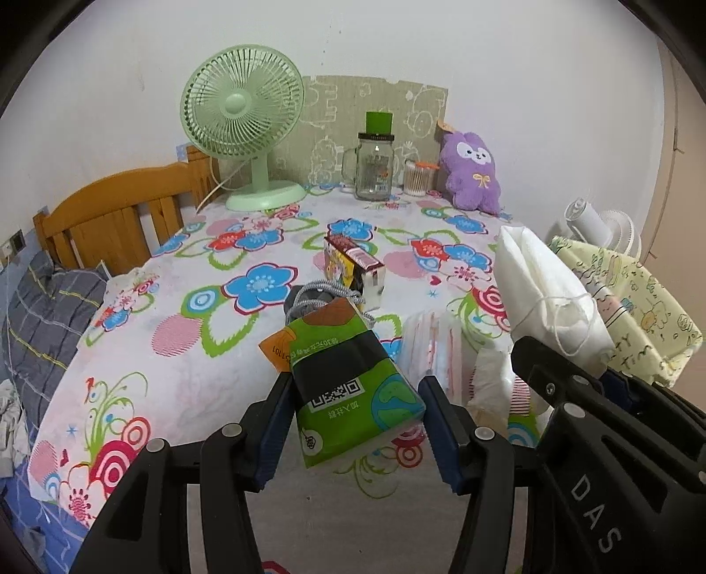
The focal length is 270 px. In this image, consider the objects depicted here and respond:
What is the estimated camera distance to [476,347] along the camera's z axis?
220mm

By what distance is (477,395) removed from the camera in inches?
6.69

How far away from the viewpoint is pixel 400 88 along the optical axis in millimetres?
467

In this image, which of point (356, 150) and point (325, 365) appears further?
point (356, 150)

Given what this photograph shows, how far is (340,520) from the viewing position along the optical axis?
115mm

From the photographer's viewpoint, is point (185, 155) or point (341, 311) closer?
point (341, 311)

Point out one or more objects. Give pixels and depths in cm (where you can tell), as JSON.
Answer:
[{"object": "purple plush", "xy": [472, 171], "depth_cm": 48.9}, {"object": "cotton-swab tub", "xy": [417, 176], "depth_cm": 53.5}, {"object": "green fan", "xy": [243, 114], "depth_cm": 31.5}, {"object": "small printed carton", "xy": [353, 264], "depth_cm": 22.9}, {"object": "green tissue pack", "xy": [349, 380], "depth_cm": 10.6}, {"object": "glass jar", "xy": [374, 165]}]

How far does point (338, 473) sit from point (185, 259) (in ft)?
1.095

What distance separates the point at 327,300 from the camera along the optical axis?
0.690 feet

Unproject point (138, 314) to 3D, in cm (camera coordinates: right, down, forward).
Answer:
(-24.2, 0.6, 23.2)

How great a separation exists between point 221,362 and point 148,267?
0.807 ft

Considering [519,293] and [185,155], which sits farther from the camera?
[185,155]

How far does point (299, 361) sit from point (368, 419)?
3.8 cm

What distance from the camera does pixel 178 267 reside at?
1.000 ft

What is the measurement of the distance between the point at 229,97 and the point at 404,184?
0.423 meters

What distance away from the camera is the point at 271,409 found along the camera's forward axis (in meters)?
0.087

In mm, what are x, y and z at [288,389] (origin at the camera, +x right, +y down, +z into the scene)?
(-26, 32, 102)

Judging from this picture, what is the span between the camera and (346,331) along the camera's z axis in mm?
123
